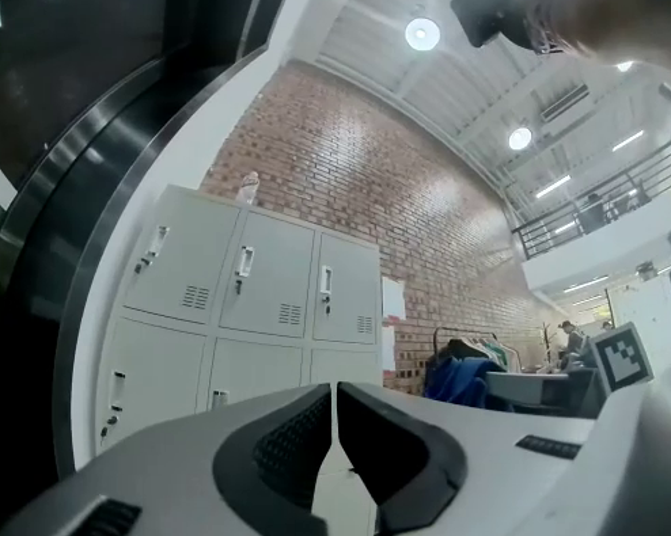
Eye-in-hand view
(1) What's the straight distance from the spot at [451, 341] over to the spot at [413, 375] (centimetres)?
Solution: 34.5 centimetres.
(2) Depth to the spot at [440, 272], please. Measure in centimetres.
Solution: 172.6 centimetres.
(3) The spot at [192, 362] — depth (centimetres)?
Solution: 45.9 centimetres.
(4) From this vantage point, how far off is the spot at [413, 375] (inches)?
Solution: 46.9 inches.
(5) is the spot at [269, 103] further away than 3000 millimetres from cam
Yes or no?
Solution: No.
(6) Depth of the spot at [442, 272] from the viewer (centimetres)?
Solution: 173.1 centimetres.
